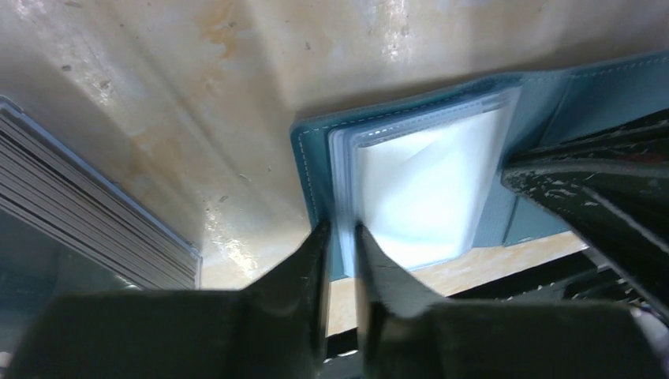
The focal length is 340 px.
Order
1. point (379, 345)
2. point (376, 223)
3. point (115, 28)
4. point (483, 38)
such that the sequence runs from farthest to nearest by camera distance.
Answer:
1. point (376, 223)
2. point (483, 38)
3. point (115, 28)
4. point (379, 345)

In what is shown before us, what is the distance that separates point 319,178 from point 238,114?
3.5 cm

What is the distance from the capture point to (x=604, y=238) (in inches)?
4.86

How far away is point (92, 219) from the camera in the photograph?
98 mm

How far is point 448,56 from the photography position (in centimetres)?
11.0

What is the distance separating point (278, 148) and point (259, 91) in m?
0.022

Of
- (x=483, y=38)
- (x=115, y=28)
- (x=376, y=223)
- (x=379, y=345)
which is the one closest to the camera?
(x=379, y=345)

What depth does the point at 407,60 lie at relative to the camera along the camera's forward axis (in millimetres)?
108

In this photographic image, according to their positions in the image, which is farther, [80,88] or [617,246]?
[617,246]

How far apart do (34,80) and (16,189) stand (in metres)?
0.028

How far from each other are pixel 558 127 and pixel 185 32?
0.454 ft

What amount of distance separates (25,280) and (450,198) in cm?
14.2

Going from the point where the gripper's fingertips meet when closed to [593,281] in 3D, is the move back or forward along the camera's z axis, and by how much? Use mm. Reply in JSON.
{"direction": "forward", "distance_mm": 126}

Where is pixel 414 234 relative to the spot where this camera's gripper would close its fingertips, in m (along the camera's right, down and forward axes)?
(0.034, 0.001, 0.007)

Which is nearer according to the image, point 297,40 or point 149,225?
point 297,40

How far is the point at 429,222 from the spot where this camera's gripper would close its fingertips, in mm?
40

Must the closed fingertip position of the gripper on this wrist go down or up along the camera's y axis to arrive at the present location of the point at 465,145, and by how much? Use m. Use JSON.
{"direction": "up", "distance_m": 0.035}

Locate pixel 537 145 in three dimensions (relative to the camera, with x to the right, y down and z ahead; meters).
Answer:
(0.083, -0.018, 0.142)

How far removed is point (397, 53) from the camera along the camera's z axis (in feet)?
0.346

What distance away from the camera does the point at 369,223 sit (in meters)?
0.142

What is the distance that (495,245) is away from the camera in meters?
0.187

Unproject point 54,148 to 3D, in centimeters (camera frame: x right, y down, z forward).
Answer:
(-8.1, -1.2, 9.5)

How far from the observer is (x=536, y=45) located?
0.115 m

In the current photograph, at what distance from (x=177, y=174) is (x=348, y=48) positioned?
0.231 feet

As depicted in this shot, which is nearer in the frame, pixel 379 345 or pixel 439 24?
pixel 379 345

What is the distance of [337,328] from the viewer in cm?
23.2

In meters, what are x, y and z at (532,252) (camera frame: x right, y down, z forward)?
(0.127, 0.041, 0.224)
